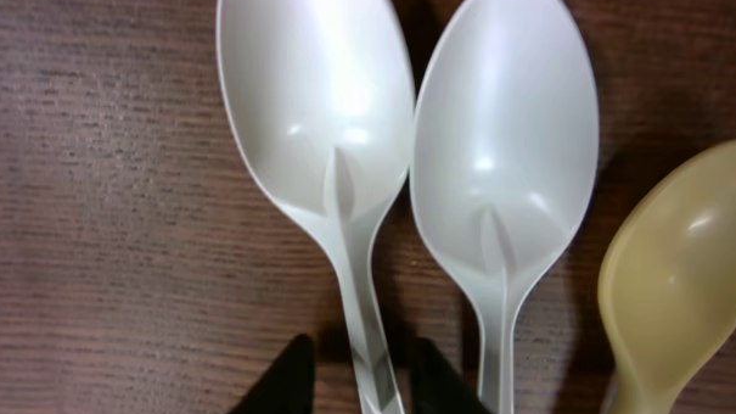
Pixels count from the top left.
Range to the point at (567, 206)? Give it in metres. -> Estimated at 0.083 meters.
Estimate the distance between the camera and the point at (450, 374). Give it in metres. -> The point at (450, 374) sits about 0.072 meters away.
what is distance of the point at (595, 141) to the camera
Give it in metres. -> Depth: 0.080 meters.
The point at (443, 78) is less than 0.17 meters from camera, true? -> Yes.
